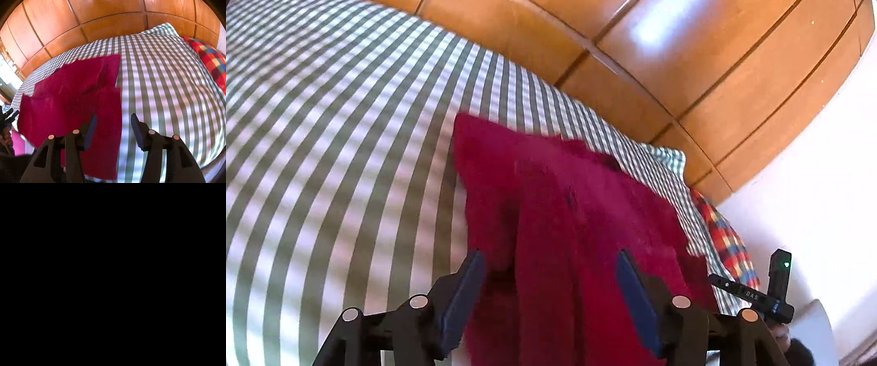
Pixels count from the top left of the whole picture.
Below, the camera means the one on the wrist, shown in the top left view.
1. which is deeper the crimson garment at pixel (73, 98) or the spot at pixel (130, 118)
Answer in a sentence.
Checking the crimson garment at pixel (73, 98) against the spot at pixel (130, 118), the farther from the camera turns out to be the crimson garment at pixel (73, 98).
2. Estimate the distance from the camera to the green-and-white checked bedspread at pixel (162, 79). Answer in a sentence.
The estimated depth of the green-and-white checked bedspread at pixel (162, 79) from the camera is 212 mm.
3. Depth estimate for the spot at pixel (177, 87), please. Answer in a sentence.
From the lens, the spot at pixel (177, 87) is about 188 mm away.
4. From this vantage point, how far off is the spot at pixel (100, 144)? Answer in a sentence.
The estimated depth of the spot at pixel (100, 144) from the camera is 146 mm.
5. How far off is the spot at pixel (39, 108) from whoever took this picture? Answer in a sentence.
The z-distance from the camera to the spot at pixel (39, 108) is 228 mm.
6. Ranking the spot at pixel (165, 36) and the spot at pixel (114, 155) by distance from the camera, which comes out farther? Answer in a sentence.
In terms of distance to the camera, between the spot at pixel (165, 36) and the spot at pixel (114, 155) the larger belongs to the spot at pixel (165, 36).
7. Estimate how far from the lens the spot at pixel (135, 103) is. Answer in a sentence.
The spot at pixel (135, 103) lies at roughly 192 mm from the camera.
